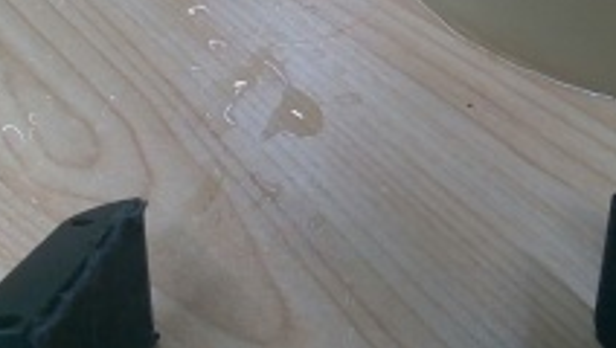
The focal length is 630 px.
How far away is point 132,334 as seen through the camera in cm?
8.0

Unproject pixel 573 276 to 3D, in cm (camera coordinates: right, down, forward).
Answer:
(4.5, 1.8, 10.6)

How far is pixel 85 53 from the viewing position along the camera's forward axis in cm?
13.3

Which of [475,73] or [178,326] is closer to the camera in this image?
[178,326]

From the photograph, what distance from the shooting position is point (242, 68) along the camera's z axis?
131mm

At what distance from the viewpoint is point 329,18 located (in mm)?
138

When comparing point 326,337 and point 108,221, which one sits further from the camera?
point 326,337

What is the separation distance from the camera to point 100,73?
0.429ft

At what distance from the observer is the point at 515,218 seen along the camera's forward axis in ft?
0.368

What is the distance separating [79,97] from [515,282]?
9.1 cm

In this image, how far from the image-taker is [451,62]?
0.429 ft

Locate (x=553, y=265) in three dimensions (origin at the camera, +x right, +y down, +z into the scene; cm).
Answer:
(4.2, 1.6, 10.7)

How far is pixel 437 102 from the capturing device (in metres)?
0.126

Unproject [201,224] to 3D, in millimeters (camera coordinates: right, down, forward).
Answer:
(-19, 9, 113)

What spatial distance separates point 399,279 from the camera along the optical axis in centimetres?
10.7

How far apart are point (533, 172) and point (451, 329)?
0.035 meters

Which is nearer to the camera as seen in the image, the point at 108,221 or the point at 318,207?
the point at 108,221

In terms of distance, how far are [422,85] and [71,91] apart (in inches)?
2.80

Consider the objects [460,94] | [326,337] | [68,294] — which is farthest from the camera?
[460,94]

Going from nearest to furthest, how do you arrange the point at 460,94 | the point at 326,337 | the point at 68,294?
the point at 68,294 → the point at 326,337 → the point at 460,94

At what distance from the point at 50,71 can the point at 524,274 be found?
0.101 metres

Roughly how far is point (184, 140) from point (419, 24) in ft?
0.184

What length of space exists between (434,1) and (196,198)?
0.219 ft
